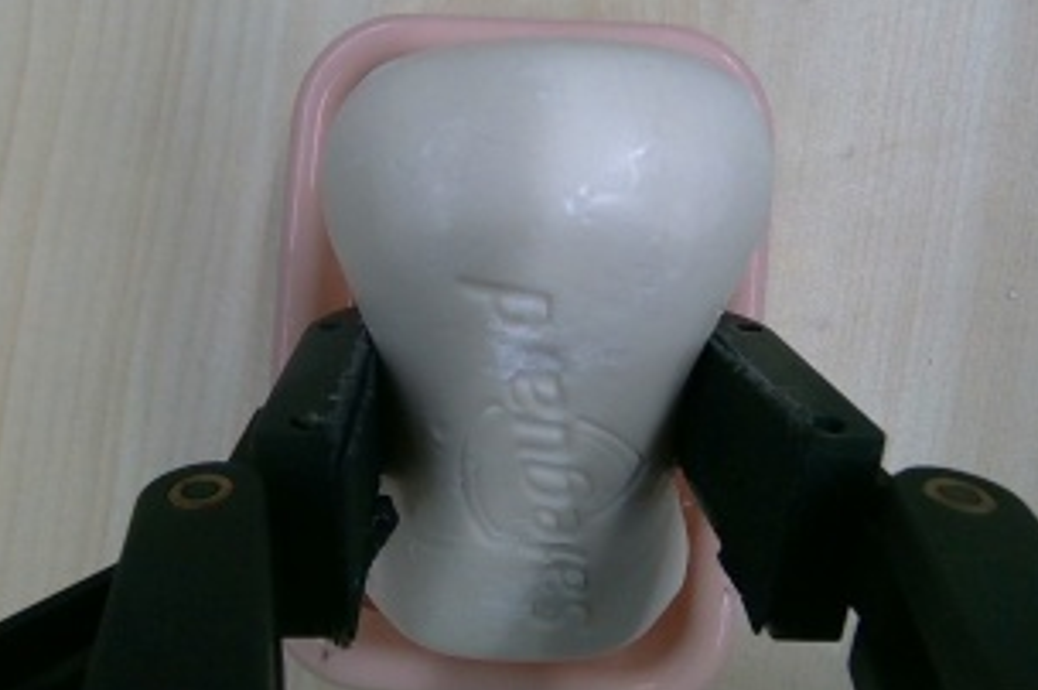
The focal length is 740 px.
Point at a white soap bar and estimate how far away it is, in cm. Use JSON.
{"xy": [544, 172], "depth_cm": 7.3}
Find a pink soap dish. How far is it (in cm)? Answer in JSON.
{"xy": [636, 684], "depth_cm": 12.8}
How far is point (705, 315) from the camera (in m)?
0.083
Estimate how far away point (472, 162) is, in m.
0.075
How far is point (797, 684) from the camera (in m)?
0.159
